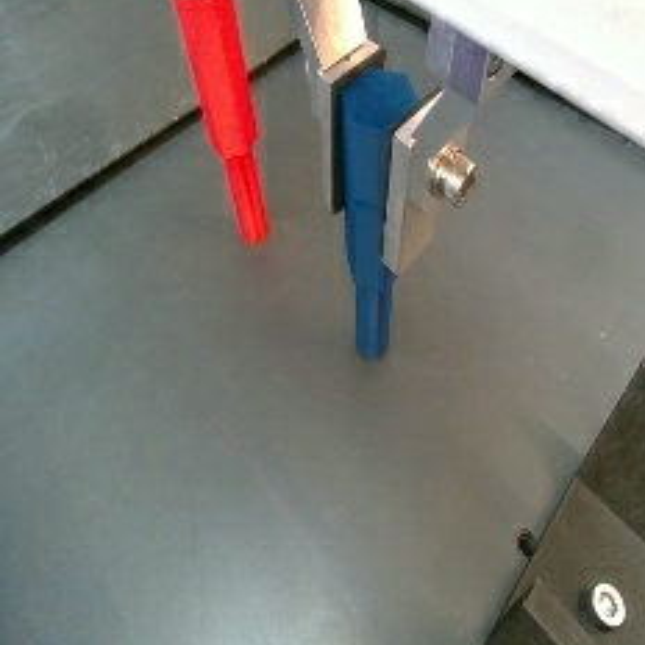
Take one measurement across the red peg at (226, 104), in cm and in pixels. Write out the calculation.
True size ≈ 2.0 cm
Opposite edges: (205, 110), (251, 99)
Size in the image = √((251 - 205)² + (110 - 99)²) = 47 px
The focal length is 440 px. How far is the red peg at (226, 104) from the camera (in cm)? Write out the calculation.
Distance = focal length × true size / size in the image = 440 × 2.0 / 47 = 18.7 cm
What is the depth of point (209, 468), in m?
0.18
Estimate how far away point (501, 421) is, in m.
0.18
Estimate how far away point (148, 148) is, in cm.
28.5
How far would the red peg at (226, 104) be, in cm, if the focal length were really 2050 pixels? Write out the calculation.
Distance = focal length × true size / size in the image = 2050 × 2.0 / 47 = 87.2 cm
